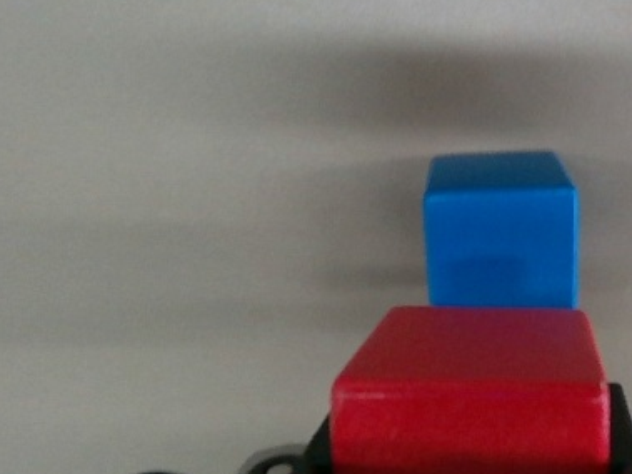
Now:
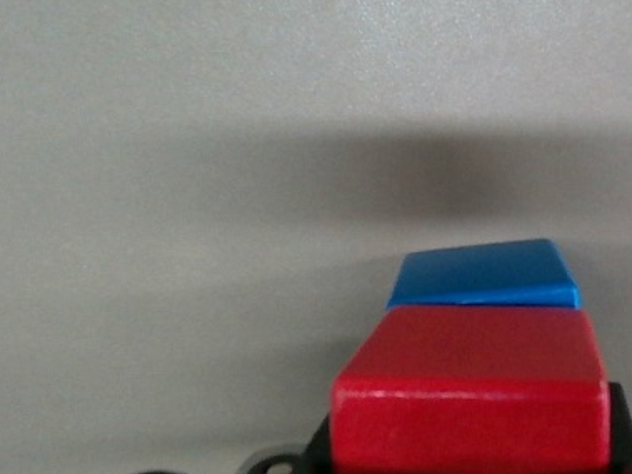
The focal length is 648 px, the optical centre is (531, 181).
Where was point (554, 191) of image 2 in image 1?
[560, 111]
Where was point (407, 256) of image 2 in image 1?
[434, 157]
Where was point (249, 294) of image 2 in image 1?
[300, 181]
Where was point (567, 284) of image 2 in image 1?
[568, 187]
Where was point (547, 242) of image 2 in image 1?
[552, 154]
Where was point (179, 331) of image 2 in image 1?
[240, 208]
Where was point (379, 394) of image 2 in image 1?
moved
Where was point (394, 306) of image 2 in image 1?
[429, 195]
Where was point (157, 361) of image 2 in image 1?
[222, 232]
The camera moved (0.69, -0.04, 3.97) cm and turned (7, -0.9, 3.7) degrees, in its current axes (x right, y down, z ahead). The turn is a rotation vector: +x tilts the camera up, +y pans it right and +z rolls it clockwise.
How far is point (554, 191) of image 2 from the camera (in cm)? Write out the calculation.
In image 1: (560, 111)
Lens distortion: small
Without the rotation = (560, 111) rotated by (-7, 0.9, -3.7) degrees = (568, 188)
Shift in x = 568 - 554 = 14 px
Pixels from centre = 568 - 531 = 37 px
Depth = (focal length · move right - pixels from centre · move ahead) / shift = (648 · 0.69 - 37 · 3.97) / 14 = (447.12 - 146.89) / 14 = 300.23 / 14 = 21.4 cm
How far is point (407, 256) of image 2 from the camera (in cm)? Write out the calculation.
In image 1: (434, 157)
Lens distortion: small
Without the rotation = (434, 157) rotated by (-7, 0.9, -3.7) degrees = (445, 242)
Shift in x = 445 - 407 = 38 px
Pixels from centre = 445 - 531 = -86 px
Depth = (focal length · move right - pixels from centre · move ahead) / shift = (648 · 0.69 - (-86) · 3.97) / 38 = (447.12 - (-341.42)) / 38 = 788.54 / 38 = 20.8 cm
